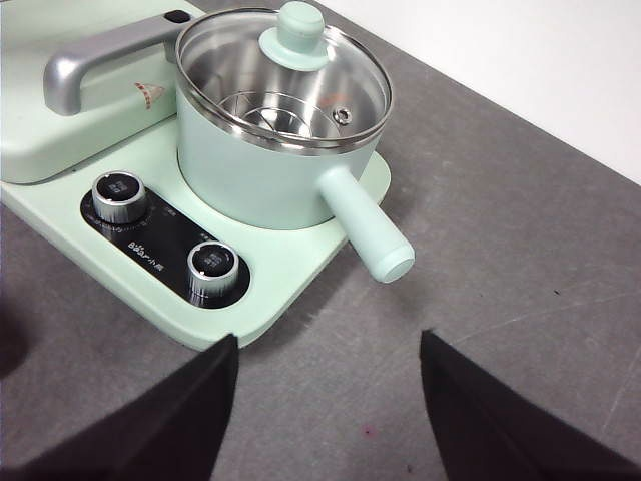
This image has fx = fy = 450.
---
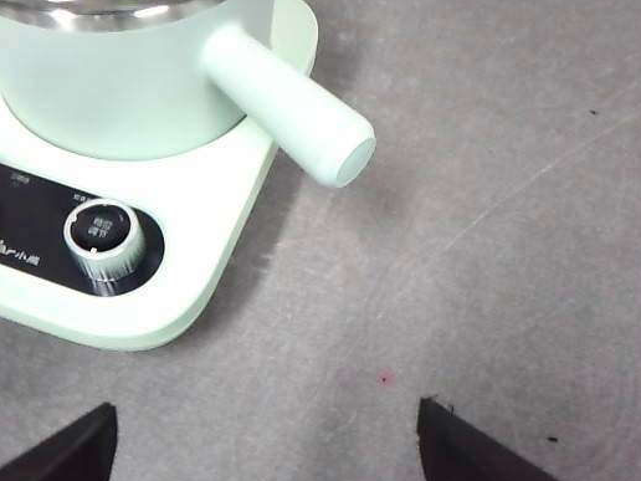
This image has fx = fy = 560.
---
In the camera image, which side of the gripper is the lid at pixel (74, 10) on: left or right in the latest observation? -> left
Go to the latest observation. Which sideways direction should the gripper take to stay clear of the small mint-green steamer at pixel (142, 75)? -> right
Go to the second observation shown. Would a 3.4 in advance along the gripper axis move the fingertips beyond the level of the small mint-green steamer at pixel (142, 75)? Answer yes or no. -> No.
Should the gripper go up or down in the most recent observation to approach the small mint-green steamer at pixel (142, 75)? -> up
